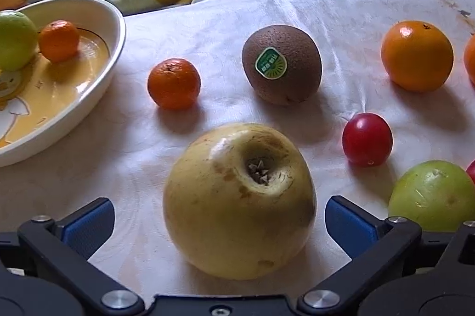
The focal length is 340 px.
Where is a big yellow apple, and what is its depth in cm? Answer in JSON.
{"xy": [239, 192], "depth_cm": 11.9}
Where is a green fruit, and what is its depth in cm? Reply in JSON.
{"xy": [436, 194], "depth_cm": 12.9}
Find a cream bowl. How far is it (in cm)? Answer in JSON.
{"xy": [91, 14], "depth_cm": 28.1}
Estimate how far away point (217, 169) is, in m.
0.12
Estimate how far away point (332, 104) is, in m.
0.22
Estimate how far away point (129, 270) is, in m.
0.16
